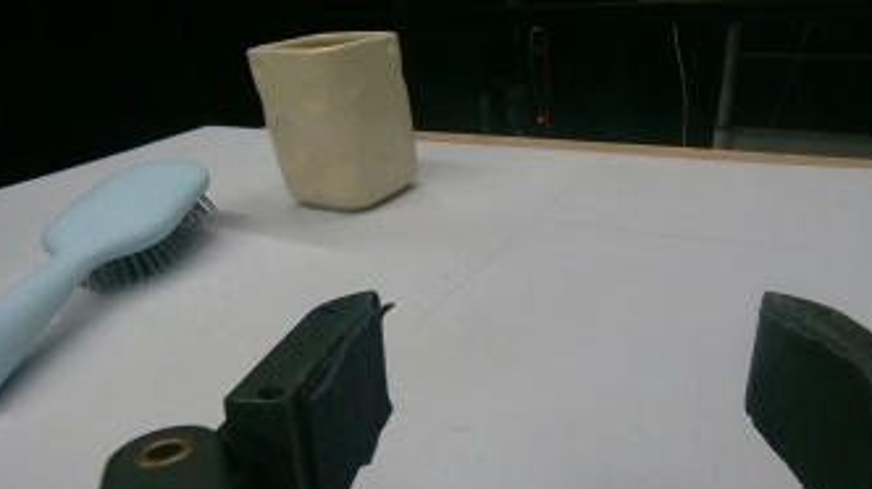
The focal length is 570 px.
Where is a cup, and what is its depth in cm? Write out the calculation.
Pixel: (327, 77)
Edges: (271, 135), (407, 108)
Apparent size = sqrt((407 - 271)^2 + (135 - 108)^2) = 139 px
Actual size ≈ 9.4 cm
Distance from the camera = focal length * actual size / apparent size = 570 * 9.4 / 139 = 38.5 cm
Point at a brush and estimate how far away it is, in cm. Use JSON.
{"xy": [130, 230], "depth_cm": 31.2}
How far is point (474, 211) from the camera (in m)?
0.388
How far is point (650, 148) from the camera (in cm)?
54.0
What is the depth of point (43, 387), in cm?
24.7
